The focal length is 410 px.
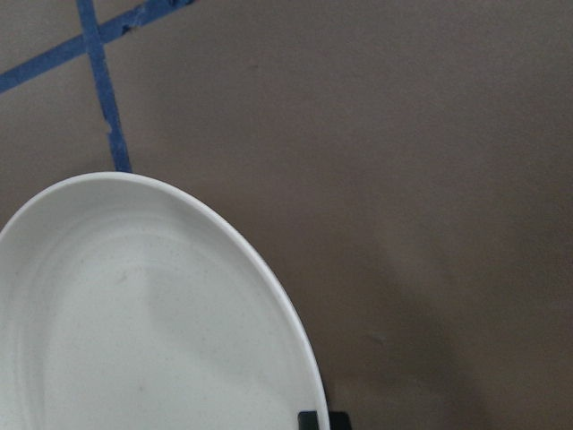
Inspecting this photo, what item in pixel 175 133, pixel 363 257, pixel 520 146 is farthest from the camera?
pixel 175 133

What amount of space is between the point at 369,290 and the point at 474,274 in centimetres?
4.0

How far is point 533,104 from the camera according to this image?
5.71 inches

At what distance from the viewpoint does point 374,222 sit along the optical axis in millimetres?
167

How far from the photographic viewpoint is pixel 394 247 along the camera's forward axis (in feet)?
0.54

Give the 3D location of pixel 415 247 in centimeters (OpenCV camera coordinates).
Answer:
(5.0, 1.3, 16.2)

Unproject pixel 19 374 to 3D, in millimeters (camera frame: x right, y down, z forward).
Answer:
(-149, 89, 228)

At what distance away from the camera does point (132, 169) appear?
205mm

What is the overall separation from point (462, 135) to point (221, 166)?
0.10 meters

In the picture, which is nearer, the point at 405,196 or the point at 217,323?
the point at 405,196

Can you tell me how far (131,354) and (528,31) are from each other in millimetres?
218

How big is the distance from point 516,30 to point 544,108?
1.15 inches

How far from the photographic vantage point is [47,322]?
8.78 inches

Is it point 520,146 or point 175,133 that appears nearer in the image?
point 520,146

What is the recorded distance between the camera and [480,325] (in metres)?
0.16

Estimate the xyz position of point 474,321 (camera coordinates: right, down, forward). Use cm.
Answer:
(7.1, 4.1, 15.7)

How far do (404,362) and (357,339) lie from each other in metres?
0.02

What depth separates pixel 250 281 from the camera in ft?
0.58

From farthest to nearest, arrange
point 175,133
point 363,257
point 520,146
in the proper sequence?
point 175,133 → point 363,257 → point 520,146

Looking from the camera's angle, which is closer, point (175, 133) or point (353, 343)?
point (353, 343)

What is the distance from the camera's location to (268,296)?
0.570ft

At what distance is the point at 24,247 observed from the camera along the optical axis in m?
0.21

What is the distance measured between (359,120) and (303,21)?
4.7cm
